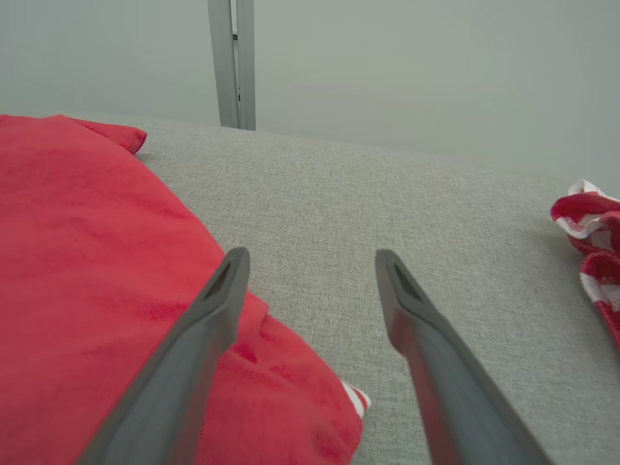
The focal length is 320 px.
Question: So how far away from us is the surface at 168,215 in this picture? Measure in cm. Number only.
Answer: 20.5

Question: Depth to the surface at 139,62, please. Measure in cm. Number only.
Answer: 59.8

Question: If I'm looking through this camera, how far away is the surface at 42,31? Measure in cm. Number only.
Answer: 57.0

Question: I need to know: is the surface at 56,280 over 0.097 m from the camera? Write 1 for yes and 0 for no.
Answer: 1

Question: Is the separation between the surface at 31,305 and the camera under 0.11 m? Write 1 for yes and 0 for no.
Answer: 0

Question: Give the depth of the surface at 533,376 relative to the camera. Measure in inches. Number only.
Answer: 6.4

